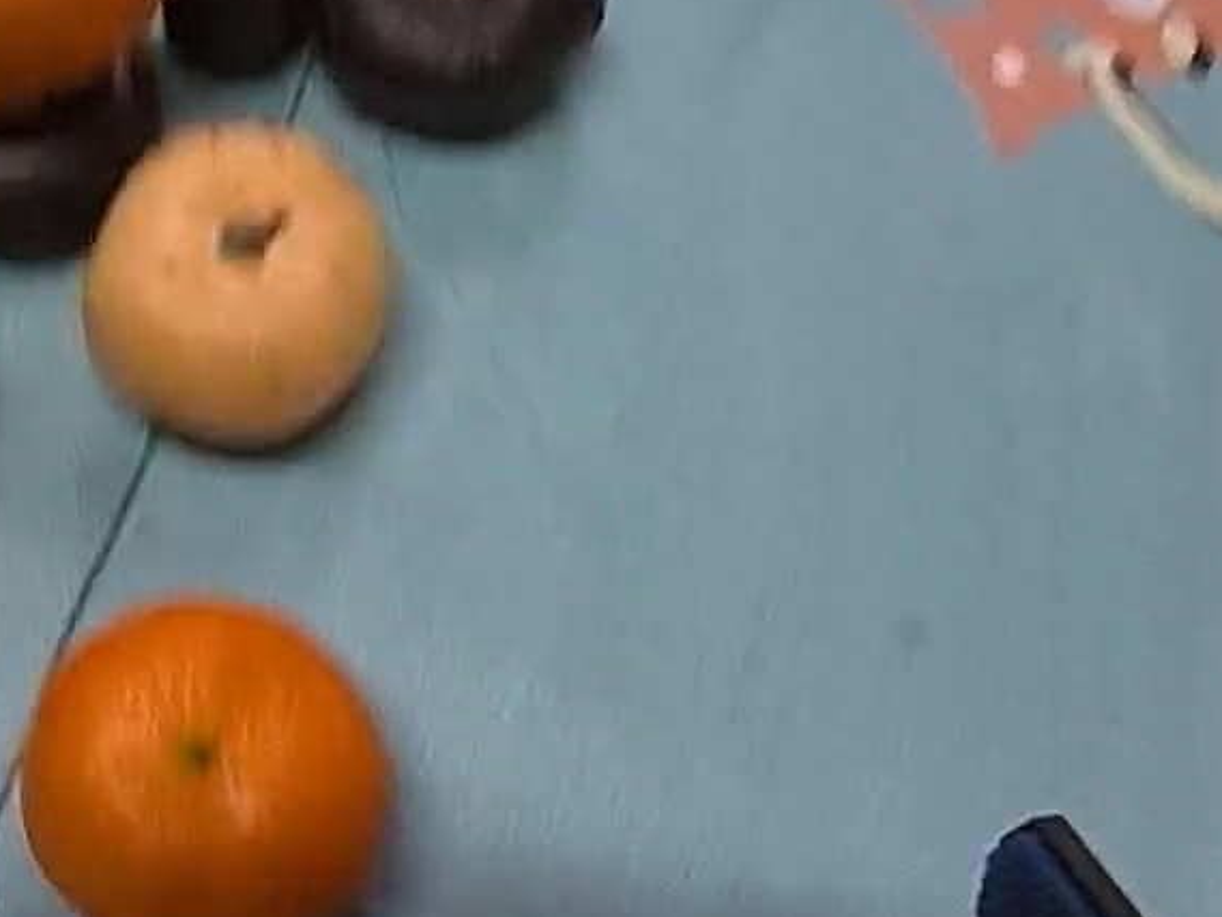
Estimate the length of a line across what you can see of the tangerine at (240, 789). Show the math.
True span ≈ 4.2 cm
Edges: (26, 736), (384, 826)
Span in the image = √((384 − 26)² + (826 − 736)²) = 369 px
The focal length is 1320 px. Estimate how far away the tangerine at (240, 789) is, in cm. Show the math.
Distance from the camera = focal length × true span ÷ span in the image = 1320 × 4.2 ÷ 369 = 15.0 cm
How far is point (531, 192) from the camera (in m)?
0.22
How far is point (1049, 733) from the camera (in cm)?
17.9
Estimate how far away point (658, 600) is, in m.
0.18
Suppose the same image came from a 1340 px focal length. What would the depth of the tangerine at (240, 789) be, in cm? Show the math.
Distance from the camera = focal length × true span ÷ span in the image = 1340 × 4.2 ÷ 369 = 15.3 cm
